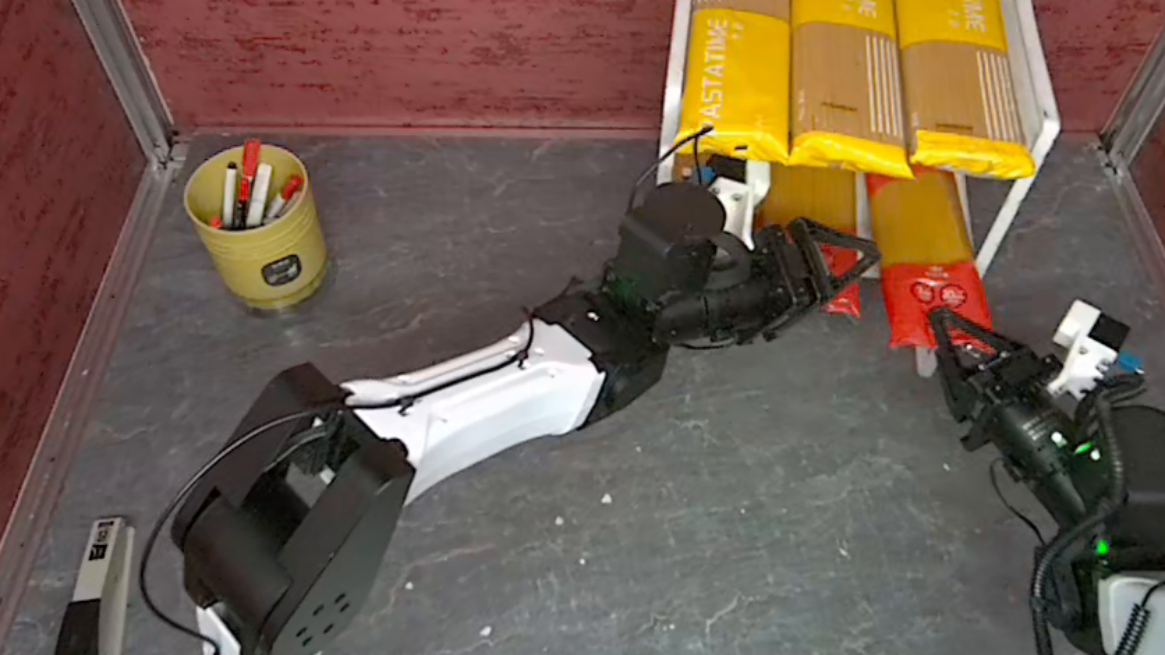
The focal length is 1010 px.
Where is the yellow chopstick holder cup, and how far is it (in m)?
(252, 211), 1.017 m
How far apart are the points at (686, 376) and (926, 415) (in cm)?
23.8
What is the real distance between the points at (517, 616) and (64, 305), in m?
0.59
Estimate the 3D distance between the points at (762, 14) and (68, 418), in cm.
80.3
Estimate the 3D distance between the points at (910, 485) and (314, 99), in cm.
80.8
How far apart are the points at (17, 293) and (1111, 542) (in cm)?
97.5
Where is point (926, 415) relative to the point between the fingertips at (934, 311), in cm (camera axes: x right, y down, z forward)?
4.4, 11.6, 15.7
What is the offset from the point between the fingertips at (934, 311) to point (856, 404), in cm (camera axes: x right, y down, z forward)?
-2.0, 10.7, 17.4
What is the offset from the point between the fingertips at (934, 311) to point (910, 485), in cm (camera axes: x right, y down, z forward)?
1.6, 17.3, 11.4
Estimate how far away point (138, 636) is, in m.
0.86
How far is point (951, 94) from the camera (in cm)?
77.6
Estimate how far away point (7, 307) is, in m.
0.96
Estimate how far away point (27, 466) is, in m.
1.01
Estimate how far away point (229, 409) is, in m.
0.99
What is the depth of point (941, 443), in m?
0.97
